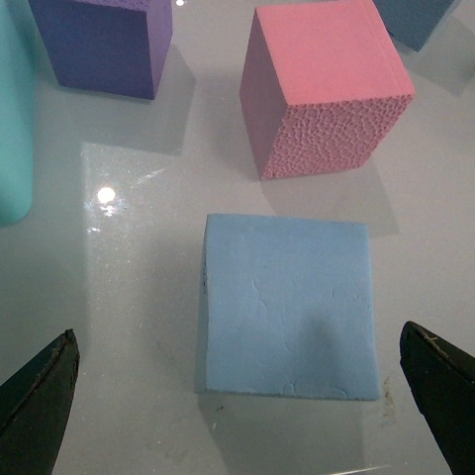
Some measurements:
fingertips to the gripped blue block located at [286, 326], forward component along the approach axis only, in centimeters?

1.8 cm

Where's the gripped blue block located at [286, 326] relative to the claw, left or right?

right

